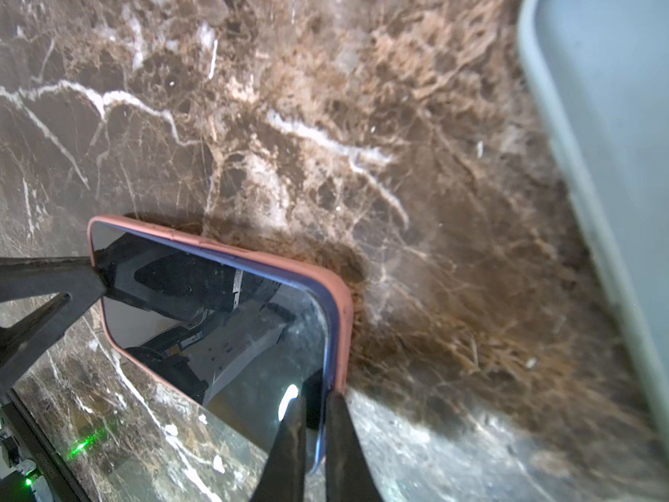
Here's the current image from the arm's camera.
From where this photo was taken, how far away is the surface at x=368, y=80? Answer: 0.083 m
The surface at x=147, y=116 — depth? Answer: 0.125 m
Would you say the surface at x=34, y=183 or the surface at x=398, y=271 is farther from the camera? Answer: The surface at x=34, y=183
What distance separates the surface at x=315, y=102 from the camera? Answer: 0.091 m
How far from the camera would you say the surface at x=535, y=151 is? Answer: 0.071 m
